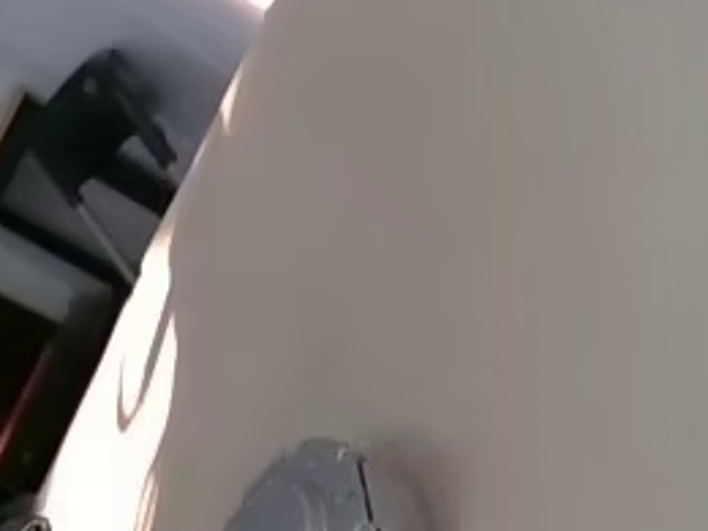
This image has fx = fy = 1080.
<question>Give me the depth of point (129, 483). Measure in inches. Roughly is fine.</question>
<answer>I'd estimate 23 inches.</answer>
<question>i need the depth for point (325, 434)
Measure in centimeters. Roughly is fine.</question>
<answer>It's 42 centimeters away.</answer>
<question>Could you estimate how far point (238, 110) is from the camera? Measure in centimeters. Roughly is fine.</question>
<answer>I'd estimate 76 centimeters.</answer>
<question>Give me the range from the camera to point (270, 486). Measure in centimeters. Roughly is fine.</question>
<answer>37 centimeters.</answer>
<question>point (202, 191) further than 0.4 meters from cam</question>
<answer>yes</answer>
